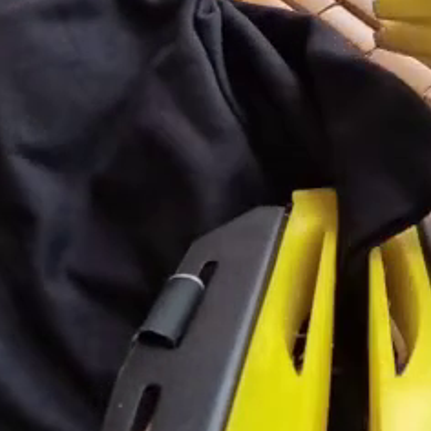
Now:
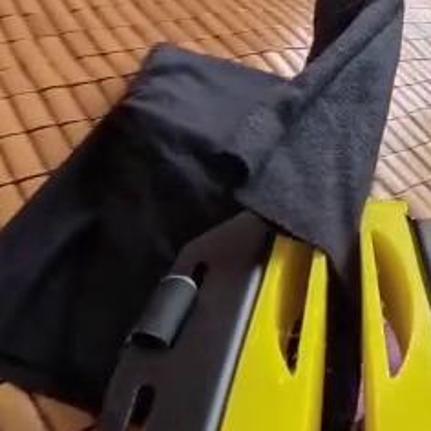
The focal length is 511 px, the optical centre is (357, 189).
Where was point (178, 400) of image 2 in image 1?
on the gripper
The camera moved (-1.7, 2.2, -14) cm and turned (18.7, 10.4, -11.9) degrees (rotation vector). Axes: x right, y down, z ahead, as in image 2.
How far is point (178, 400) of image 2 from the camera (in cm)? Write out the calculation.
In image 1: it moves with the camera, so can't triangulate
Depth: about 7.1 cm
